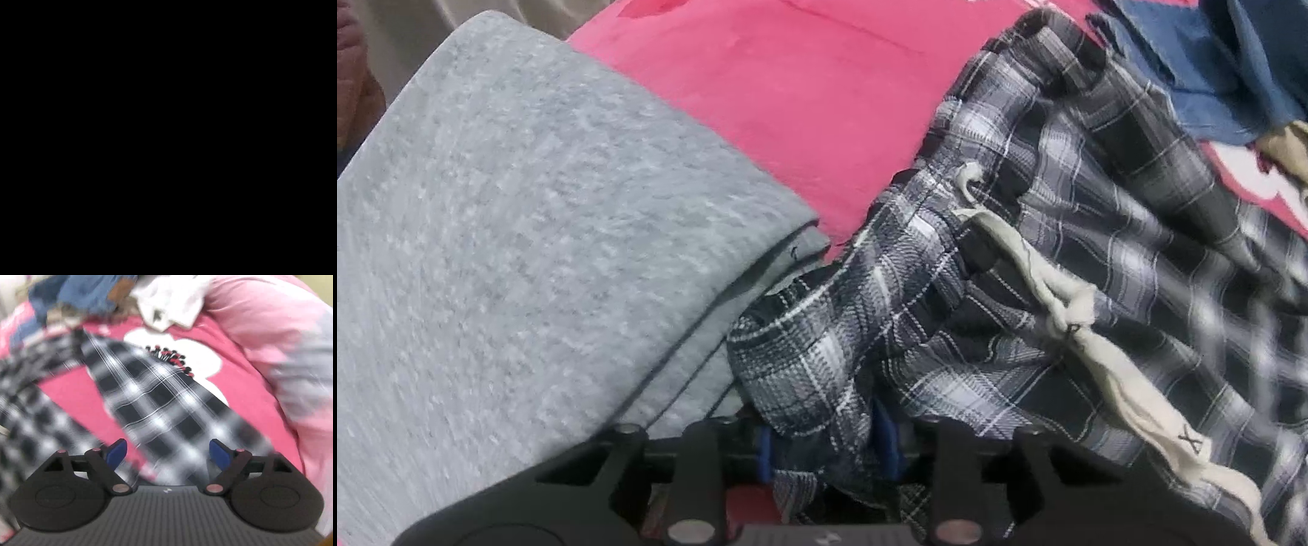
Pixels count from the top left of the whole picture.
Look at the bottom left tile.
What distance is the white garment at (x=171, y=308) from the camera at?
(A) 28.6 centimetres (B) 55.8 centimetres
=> A
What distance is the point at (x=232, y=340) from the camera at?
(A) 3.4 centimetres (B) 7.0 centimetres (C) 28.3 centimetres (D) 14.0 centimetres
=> C
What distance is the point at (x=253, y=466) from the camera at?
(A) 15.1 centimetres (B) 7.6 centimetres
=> B
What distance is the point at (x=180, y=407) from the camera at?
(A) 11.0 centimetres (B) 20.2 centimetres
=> B
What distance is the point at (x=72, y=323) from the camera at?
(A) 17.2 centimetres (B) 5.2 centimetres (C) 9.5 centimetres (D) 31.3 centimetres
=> D
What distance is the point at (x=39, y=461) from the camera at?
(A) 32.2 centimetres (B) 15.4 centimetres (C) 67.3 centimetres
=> B
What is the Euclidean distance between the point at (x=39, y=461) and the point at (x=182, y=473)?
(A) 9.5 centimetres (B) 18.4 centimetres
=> B
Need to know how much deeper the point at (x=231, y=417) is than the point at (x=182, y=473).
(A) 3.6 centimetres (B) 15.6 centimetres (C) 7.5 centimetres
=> A
